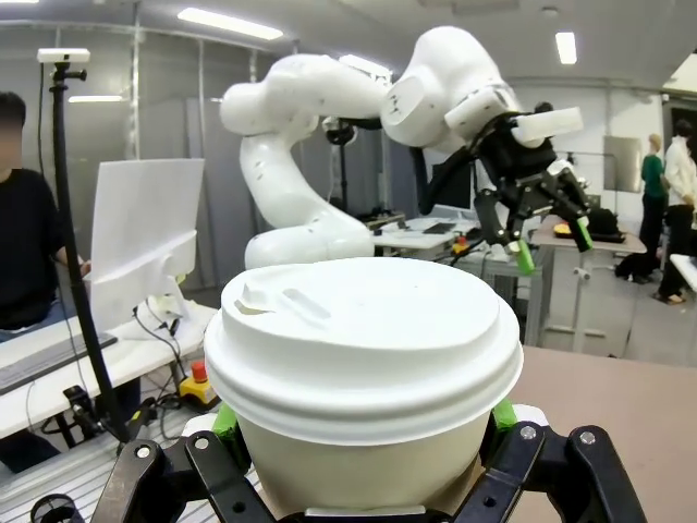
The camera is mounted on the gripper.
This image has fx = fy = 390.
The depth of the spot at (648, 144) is 4376 millimetres.
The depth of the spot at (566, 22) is 2739 millimetres.
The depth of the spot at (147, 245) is 931 millimetres.
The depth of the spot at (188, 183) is 1122 millimetres.
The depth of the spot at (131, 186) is 778 millimetres.
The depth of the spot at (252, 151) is 770 millimetres.
